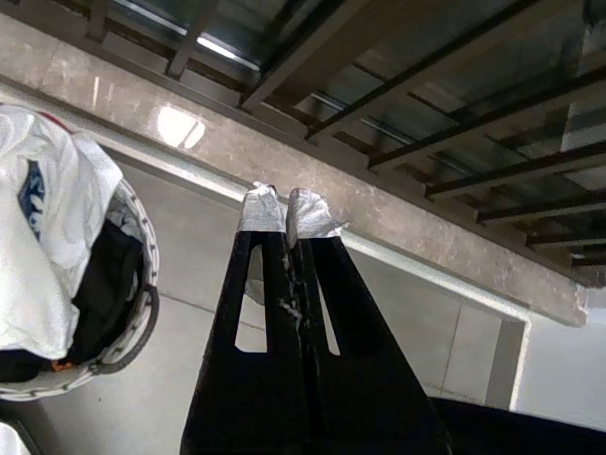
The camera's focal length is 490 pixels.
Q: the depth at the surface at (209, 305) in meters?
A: 1.12 m
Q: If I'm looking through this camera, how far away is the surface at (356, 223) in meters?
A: 0.97 m
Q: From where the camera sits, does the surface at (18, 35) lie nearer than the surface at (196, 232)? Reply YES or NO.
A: YES
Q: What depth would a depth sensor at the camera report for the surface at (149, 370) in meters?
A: 1.07 m
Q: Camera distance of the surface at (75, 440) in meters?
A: 1.01 m
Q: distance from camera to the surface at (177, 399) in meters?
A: 1.10 m
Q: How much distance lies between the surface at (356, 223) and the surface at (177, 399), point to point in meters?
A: 0.57 m
